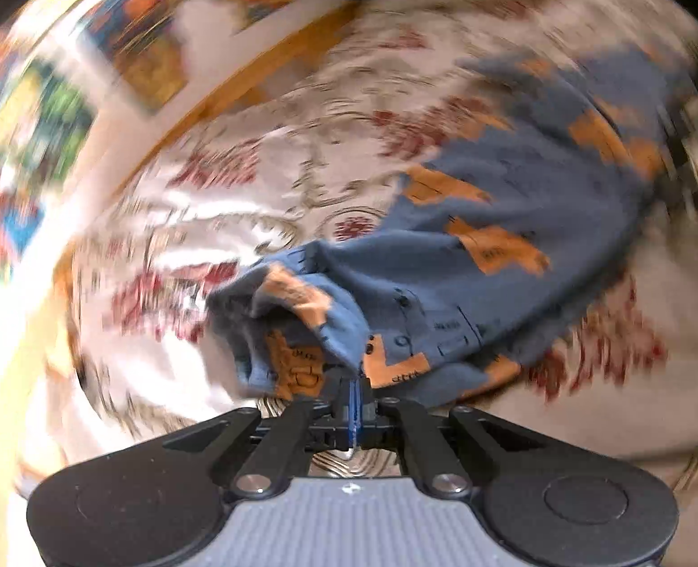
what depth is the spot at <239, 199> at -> ~40.3 cm
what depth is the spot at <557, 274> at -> ~17.6 cm
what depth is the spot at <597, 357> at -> ~13.5 cm
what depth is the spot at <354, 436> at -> ~9.8 cm
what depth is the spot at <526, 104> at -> ~26.4 cm
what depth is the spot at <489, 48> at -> ~42.8 cm
